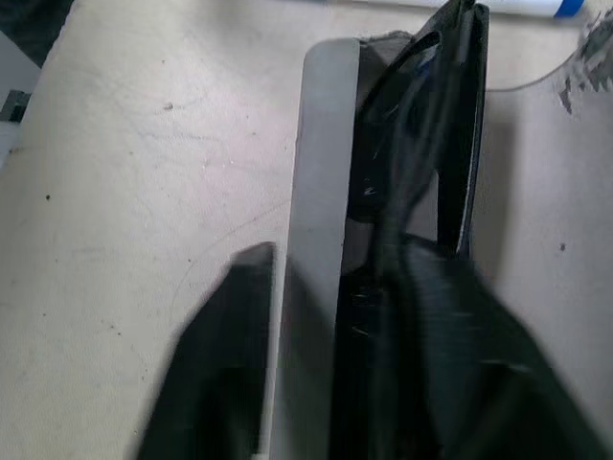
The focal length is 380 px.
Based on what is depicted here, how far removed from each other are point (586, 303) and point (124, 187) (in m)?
0.17

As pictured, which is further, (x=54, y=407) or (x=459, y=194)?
(x=54, y=407)

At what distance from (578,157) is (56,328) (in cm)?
20.3

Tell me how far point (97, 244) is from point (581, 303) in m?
0.18

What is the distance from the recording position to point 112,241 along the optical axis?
15.0 centimetres

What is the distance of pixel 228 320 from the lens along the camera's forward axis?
0.07 m

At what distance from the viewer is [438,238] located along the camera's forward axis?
89 millimetres

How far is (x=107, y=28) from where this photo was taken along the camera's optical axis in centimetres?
18.1

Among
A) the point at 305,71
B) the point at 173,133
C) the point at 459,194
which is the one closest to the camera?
the point at 459,194

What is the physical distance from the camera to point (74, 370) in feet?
0.45

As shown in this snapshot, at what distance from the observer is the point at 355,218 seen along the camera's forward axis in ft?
0.33

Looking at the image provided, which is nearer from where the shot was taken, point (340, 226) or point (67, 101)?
point (340, 226)

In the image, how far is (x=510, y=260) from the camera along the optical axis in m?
0.13

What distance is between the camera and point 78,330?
0.14 meters

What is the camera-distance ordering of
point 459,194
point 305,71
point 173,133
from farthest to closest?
point 173,133
point 305,71
point 459,194

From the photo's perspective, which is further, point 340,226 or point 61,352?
point 61,352

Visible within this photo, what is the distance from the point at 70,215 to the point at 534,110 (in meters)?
0.19

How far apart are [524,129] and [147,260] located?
15.2 cm

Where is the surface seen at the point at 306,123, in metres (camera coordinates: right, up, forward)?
(0.001, 0.032, 0.115)

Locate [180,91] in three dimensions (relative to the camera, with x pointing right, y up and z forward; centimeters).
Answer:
(-5.4, 6.1, 16.7)

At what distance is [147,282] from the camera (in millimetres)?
143

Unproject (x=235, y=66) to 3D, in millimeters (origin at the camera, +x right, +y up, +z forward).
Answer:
(-30, 72, 168)

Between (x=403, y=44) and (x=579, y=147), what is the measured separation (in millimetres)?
77
